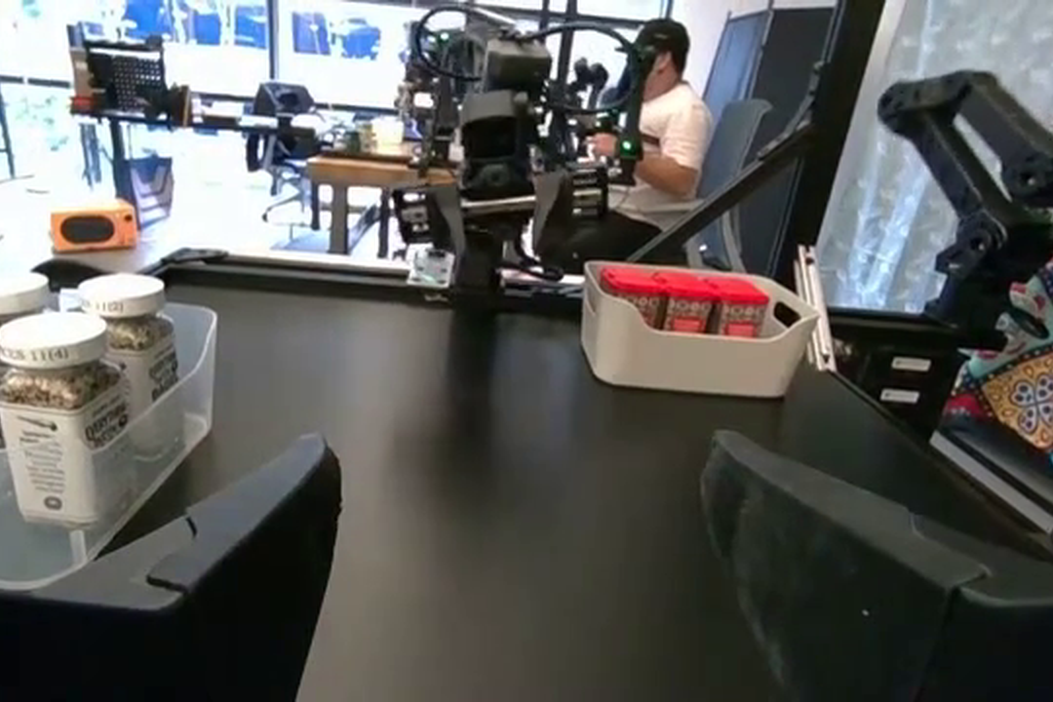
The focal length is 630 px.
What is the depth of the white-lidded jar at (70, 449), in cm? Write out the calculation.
Real span: about 10.0 cm
Endpoints: (45, 315), (85, 523)
Span in pixels = sqrt((85 - 45)^2 + (523 - 315)^2) = 212 px
Depth = focal length * real span / span in pixels = 630 * 10.0 / 212 = 29.7 cm
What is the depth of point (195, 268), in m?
0.621
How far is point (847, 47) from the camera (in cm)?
61.6
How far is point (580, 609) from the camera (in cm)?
26.7
